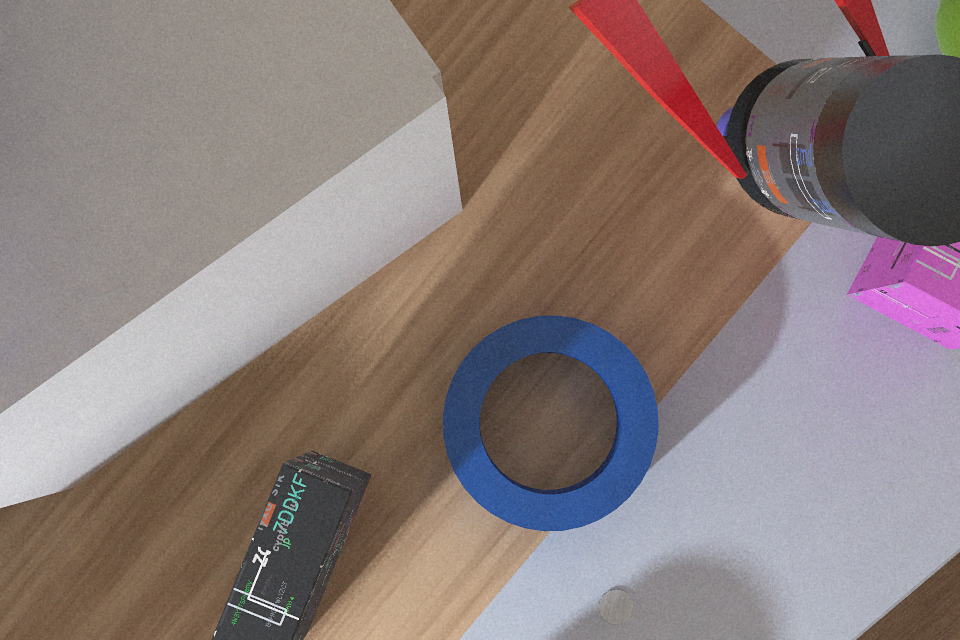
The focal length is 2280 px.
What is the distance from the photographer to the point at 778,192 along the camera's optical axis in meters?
1.02

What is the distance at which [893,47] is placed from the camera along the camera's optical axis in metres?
1.26

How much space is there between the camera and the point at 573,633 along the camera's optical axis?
1258mm

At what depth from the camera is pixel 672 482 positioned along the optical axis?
4.135 feet

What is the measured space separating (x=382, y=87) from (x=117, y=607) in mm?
592

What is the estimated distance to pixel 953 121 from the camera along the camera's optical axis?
0.90 m

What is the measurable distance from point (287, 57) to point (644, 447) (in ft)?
1.69

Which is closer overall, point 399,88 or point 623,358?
point 399,88

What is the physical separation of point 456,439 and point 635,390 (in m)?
0.10

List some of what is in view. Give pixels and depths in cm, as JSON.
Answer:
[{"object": "box", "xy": [293, 550], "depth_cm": 107.6}]

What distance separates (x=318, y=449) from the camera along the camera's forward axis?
1261 mm

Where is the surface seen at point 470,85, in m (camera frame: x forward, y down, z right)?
(1.265, -0.130, -0.005)

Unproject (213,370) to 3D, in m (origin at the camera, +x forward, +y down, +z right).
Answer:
(1.149, 0.025, -0.135)

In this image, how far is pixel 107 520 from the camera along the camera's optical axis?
1.26m

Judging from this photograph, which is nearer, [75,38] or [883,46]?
[75,38]

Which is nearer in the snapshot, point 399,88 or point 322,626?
point 399,88

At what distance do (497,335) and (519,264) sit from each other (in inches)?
2.52

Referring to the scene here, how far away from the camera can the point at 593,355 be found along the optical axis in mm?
1214
